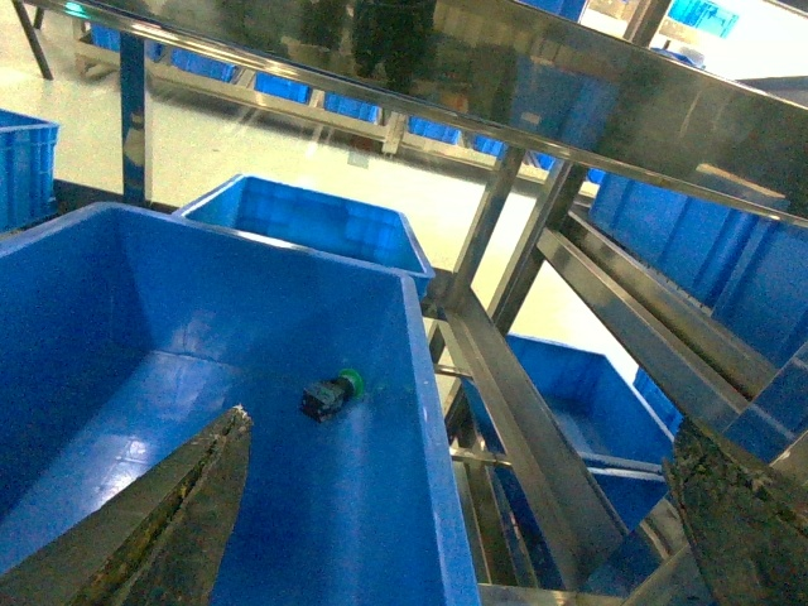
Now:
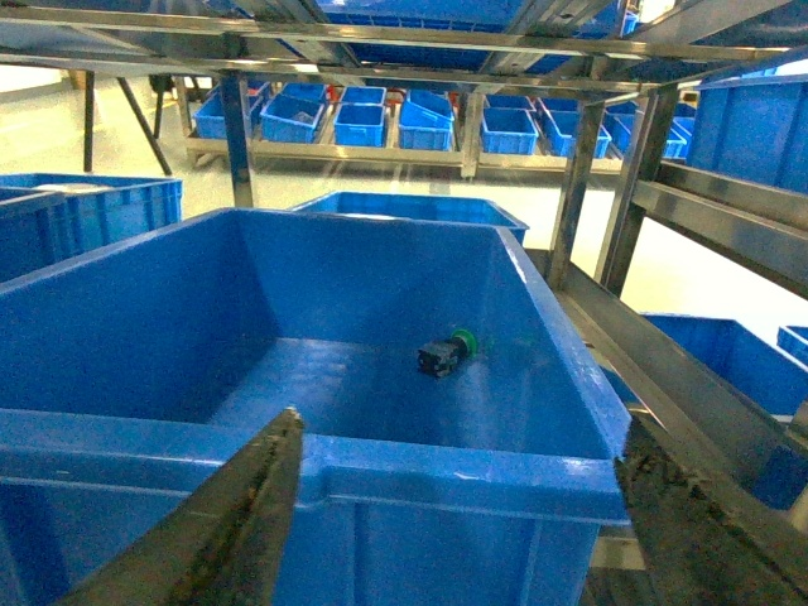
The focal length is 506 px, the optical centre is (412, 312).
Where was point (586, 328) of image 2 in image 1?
[473, 362]
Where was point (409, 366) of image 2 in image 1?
[291, 402]
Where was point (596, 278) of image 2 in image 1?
[491, 308]
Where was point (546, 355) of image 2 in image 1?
[418, 493]
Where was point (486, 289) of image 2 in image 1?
[381, 334]
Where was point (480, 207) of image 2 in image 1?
[392, 219]
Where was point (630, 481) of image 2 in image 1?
on the gripper
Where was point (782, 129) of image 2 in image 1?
[671, 212]
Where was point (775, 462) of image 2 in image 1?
[607, 559]
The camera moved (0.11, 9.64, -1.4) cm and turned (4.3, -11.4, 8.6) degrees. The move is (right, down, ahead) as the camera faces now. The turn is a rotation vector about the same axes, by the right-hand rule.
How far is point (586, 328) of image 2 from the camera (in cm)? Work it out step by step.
Match in image 1: (473, 362)
Lens distortion: small
With the camera's turn undone = (473, 362) rotated by (-4.3, 11.4, -8.6) degrees = (590, 386)
Parallax in y = 386 - 328 = 58 px
Pixels from centre = 386 - 312 = 74 px
Depth = (focal length × move down - pixels from centre × move ahead) / parallax = (506 × 9.64 - 74 × (-1.4)) / 58 = (4877.84 - (-103.6)) / 58 = 4981.44 / 58 = 85.9 cm
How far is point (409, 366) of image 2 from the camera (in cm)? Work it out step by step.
Match in image 1: (291, 402)
Lens distortion: small
With the camera's turn undone = (291, 402) rotated by (-4.3, 11.4, -8.6) degrees = (410, 449)
Parallax in y = 449 - 366 = 83 px
Pixels from centre = 449 - 312 = 137 px
Depth = (focal length × move down - pixels from centre × move ahead) / parallax = (506 × 9.64 - 137 × (-1.4)) / 83 = (4877.84 - (-191.8)) / 83 = 5069.64 / 83 = 61.1 cm
